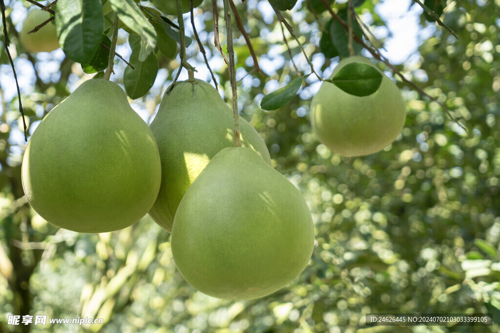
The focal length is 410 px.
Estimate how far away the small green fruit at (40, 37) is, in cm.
181.3
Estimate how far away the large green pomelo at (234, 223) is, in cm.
59.8
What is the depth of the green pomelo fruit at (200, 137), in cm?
74.3
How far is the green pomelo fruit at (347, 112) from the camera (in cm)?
126.0
